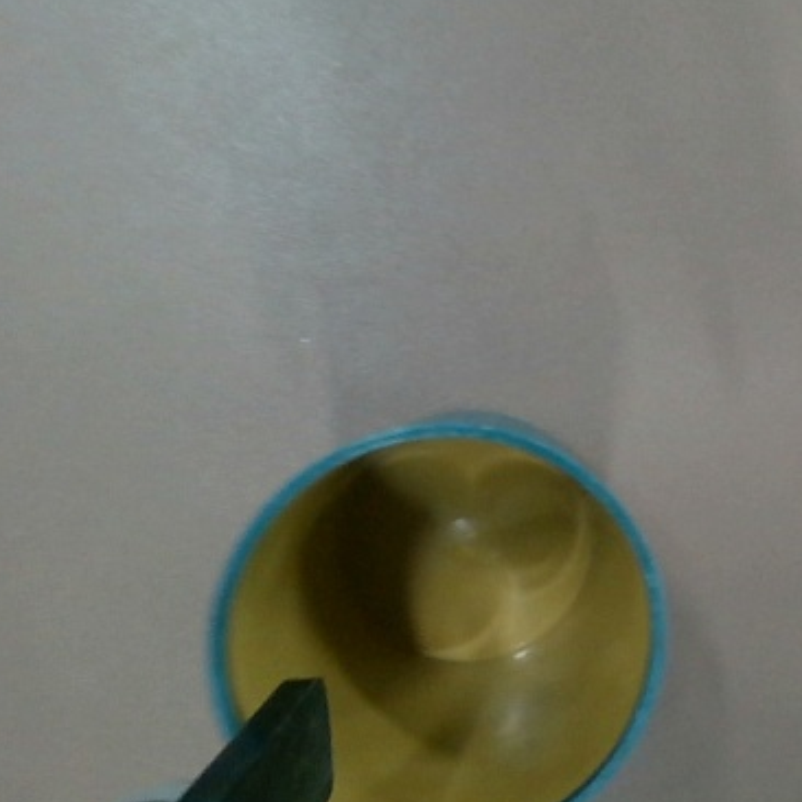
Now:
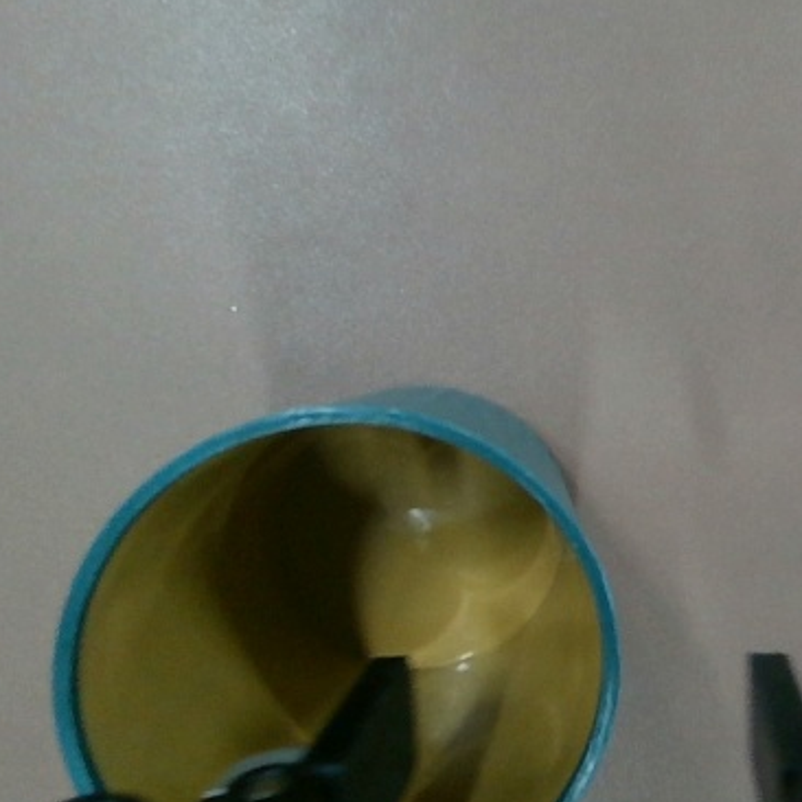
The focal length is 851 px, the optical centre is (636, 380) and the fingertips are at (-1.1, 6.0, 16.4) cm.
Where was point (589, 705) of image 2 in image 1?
[631, 686]
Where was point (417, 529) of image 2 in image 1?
[463, 536]
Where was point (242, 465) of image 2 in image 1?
[323, 489]
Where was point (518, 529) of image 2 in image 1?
[555, 532]
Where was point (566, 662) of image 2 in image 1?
[604, 646]
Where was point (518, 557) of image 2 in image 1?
[554, 559]
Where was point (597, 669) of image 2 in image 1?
[643, 651]
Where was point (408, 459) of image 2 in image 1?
[458, 470]
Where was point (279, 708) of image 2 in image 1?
[363, 700]
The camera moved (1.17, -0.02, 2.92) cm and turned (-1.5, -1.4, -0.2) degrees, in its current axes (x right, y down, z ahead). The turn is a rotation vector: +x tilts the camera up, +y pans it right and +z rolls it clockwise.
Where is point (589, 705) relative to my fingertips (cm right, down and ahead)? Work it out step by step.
Same point in image 1: (631, 686)
Lens distortion: small
With the camera's turn undone = (631, 686) rotated by (1.5, 1.4, 0.2) degrees = (651, 661)
Disparity in x = 651 - 589 = 62 px
Pixels from centre = 651 - 636 = 15 px
Depth = (focal length * move right - pixels from centre * move ahead) / disparity = (851 * 1.17 - 15 * 2.92) / 62 = (995.67 - 43.8) / 62 = 951.87 / 62 = 15.4 cm
Right of the camera = (x - centre x) * depth / focal length = (589 - 636) * 15.4 / 851 = -0.9 cm
Down from the camera = (y - centre y) * depth / focal length = (705 - 380) * 15.4 / 851 = 5.9 cm
Offset = (right, down, depth) - fingertips = (-0.9, 5.9, 15.4) - (-1.1, 6.0, 16.4) = (0.2, -0.1, -1.0) cm
Between the fingers? yes
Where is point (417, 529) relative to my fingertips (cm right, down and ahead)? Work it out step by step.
Same point in image 1: (463, 536)
Lens distortion: small
With the camera's turn undone = (463, 536) rotated by (1.5, 1.4, 0.2) degrees = (485, 512)
Disparity in x = 485 - 417 = 68 px
Pixels from centre = 485 - 636 = -151 px
Depth = (focal length * move right - pixels from centre * move ahead) / disparity = (851 * 1.17 - (-151) * 2.92) / 68 = (995.67 - (-440.92)) / 68 = 1436.59 / 68 = 21.1 cm
Right of the camera = (x - centre x) * depth / focal length = (417 - 636) * 21.1 / 851 = -5.4 cm
Down from the camera = (y - centre y) * depth / focal length = (529 - 380) * 21.1 / 851 = 3.7 cm
Offset = (right, down, depth) - fingertips = (-5.4, 3.7, 21.1) - (-1.1, 6.0, 16.4) = (-4.3, -2.3, 4.7) cm
Between the fingers? no
